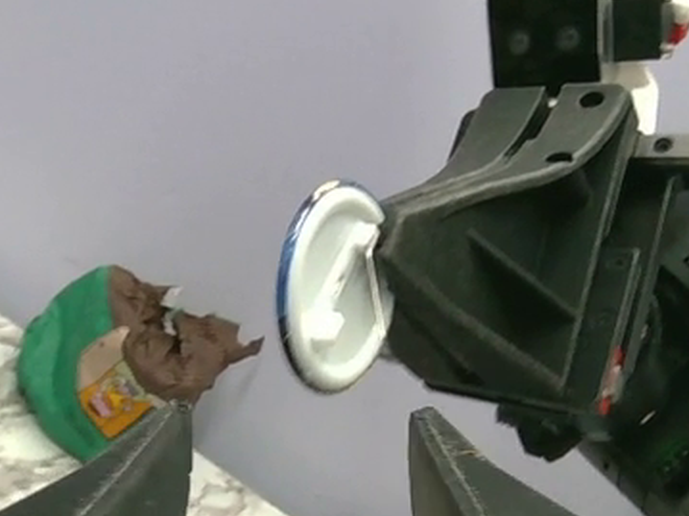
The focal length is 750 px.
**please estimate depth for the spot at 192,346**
25.7 in.

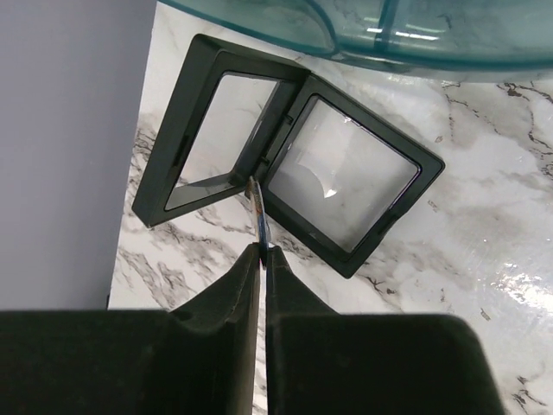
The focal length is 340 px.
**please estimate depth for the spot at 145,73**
8.0 in.

